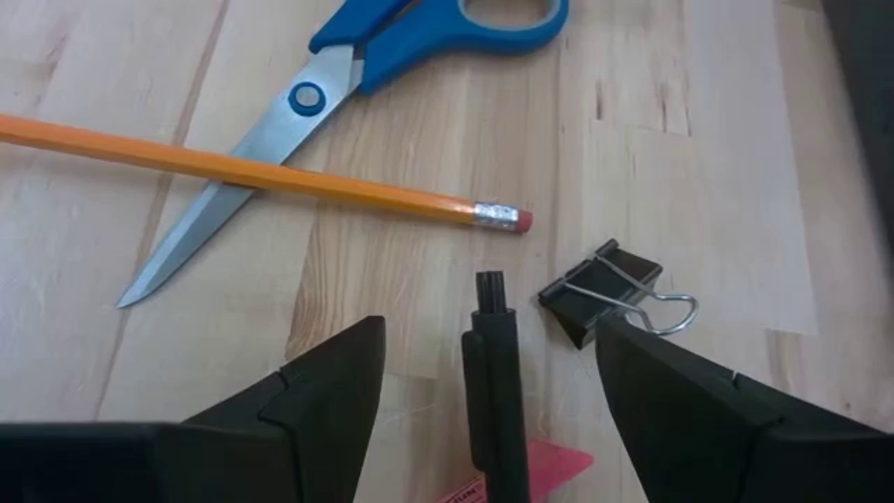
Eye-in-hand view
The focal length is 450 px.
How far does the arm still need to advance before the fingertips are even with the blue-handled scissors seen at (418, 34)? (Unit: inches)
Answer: 2.9 inches.
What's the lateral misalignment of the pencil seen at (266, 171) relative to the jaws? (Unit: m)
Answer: Left 0.064 meters.
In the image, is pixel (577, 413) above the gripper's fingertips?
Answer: No.
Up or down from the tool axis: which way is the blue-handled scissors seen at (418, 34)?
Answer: Up.
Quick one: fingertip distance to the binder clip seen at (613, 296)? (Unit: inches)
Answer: 1.9 inches.
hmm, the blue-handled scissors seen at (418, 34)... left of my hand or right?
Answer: Left.
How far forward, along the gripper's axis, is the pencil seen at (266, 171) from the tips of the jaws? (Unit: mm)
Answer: 36 millimeters.
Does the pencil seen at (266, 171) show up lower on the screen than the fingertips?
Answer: No.
